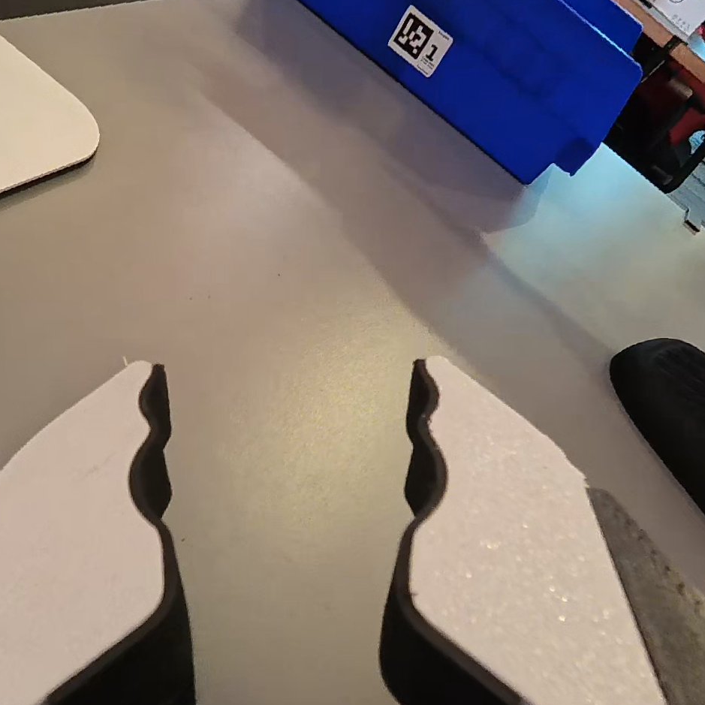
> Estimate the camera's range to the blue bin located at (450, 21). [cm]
46.4
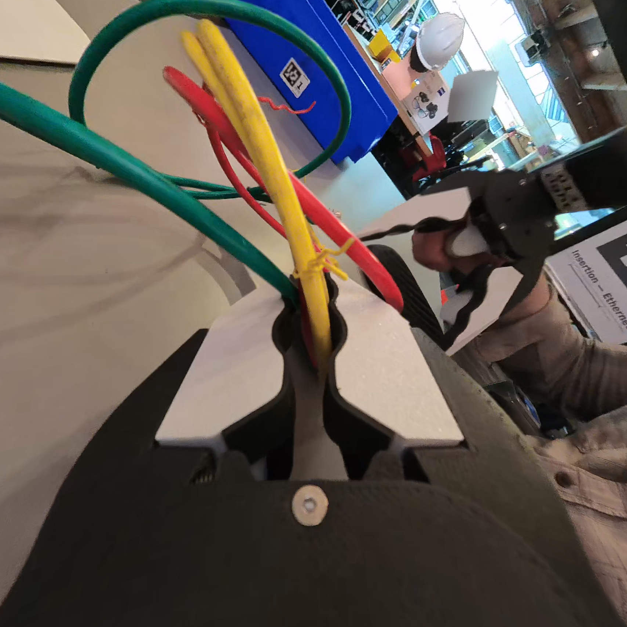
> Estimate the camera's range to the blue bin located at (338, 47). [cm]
37.7
